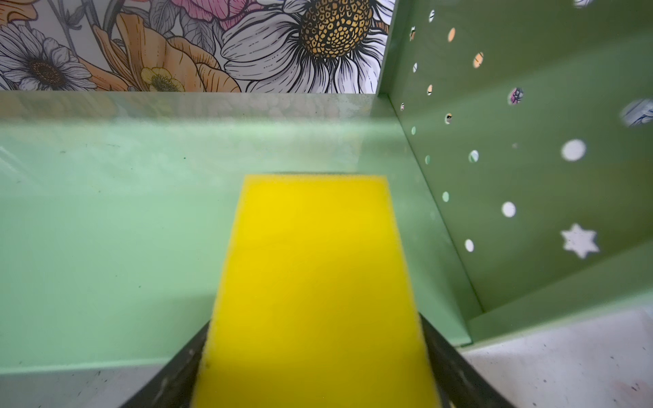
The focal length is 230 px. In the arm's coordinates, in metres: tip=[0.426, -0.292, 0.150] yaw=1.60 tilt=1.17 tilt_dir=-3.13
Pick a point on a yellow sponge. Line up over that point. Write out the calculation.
Yellow sponge: at (310, 264)
Spot straight below the gripper: (316, 329)
Gap right in the picture: about -0.004 m
Gap up in the picture: about 0.014 m
Picture right, in the arm's axes = (cos(yaw), sin(yaw)) = (cos(1.60), sin(1.60)) = (-0.029, 1.000)
Picture up, in the arm's axes = (-sin(yaw), cos(yaw)) = (-1.000, -0.029)
Move = gap right * picture right + gap up * picture up = -0.004 * (-0.029, 1.000) + 0.014 * (-1.000, -0.029) = (-0.014, -0.004) m
New position = tip + move = (0.426, -0.292) + (-0.014, -0.004) = (0.412, -0.296) m
Length of the move = sqrt((-0.014)^2 + (-0.004)^2) = 0.015 m
Lined up before moving (within 0.02 m)? 0.015 < 0.02, so yes
